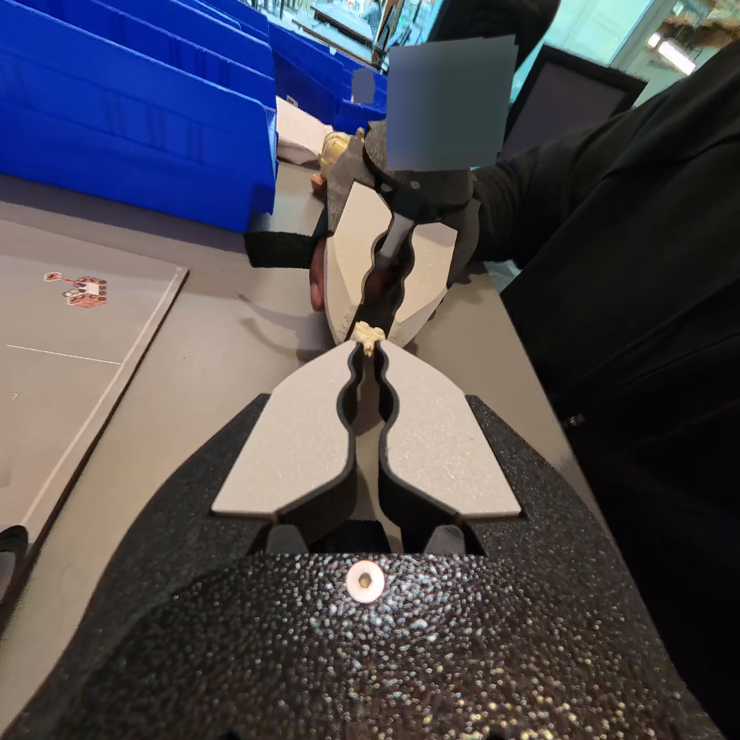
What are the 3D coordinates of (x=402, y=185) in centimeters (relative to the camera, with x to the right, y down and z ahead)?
(1.9, -10.7, 18.0)

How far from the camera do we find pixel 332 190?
16.8 cm

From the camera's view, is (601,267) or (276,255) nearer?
(276,255)

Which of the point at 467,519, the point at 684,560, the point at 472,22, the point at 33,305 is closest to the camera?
the point at 467,519

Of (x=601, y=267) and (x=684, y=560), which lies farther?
(x=601, y=267)

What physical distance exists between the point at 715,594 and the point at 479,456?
9.08 inches

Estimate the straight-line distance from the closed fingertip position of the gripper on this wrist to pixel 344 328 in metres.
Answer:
0.019

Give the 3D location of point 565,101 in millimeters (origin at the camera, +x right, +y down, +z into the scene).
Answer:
(436, -600, 693)

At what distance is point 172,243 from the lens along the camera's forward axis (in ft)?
0.790

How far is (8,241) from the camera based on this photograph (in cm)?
18.8

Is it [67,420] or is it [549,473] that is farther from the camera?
[67,420]

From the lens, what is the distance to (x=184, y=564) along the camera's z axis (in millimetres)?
55

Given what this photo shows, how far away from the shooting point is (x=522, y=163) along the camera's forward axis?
38.2cm

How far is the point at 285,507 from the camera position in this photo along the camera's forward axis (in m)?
0.064

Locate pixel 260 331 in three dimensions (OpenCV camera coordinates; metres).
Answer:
(-0.077, -0.027, 0.220)

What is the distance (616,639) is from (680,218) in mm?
316

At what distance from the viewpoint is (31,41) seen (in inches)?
6.65

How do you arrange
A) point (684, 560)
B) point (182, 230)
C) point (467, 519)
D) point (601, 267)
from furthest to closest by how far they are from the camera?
1. point (601, 267)
2. point (182, 230)
3. point (684, 560)
4. point (467, 519)

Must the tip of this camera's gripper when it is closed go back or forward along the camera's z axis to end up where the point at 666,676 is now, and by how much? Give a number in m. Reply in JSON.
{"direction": "back", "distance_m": 0.100}

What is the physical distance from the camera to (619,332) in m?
0.254

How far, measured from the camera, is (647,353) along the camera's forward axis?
0.759 ft

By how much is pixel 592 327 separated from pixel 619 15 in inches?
176.20

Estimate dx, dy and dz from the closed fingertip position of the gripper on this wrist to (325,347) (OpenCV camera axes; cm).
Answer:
(-3.3, -0.6, 9.0)

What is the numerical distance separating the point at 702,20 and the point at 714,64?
18.144 feet

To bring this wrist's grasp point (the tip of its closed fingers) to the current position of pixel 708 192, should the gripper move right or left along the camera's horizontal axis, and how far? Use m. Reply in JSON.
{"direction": "right", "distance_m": 0.247}

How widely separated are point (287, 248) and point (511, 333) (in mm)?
263

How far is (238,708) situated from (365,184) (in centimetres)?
20.2
